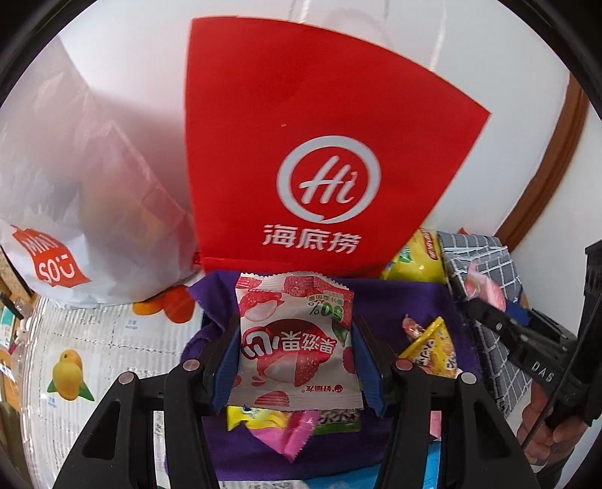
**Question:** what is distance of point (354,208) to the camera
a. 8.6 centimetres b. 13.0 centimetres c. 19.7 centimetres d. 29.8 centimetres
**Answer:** c

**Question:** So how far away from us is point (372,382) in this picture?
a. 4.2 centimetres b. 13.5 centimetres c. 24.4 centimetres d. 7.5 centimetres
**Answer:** d

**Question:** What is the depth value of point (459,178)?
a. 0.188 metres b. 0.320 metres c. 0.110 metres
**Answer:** b

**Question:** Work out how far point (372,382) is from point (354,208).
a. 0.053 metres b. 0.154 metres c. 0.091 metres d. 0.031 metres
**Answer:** b

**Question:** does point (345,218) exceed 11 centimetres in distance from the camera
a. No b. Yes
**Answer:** b

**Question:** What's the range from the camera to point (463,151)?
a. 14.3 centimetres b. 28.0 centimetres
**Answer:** a

